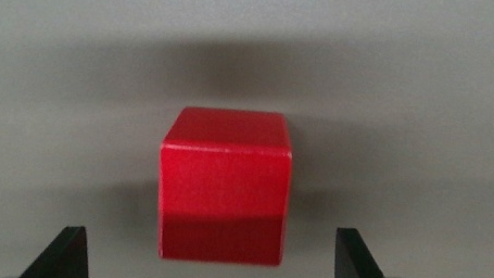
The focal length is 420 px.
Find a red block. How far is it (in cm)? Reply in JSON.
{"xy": [225, 174], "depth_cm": 15.3}
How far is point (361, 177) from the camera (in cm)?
20.3
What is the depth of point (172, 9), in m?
0.190
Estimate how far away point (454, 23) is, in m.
0.188
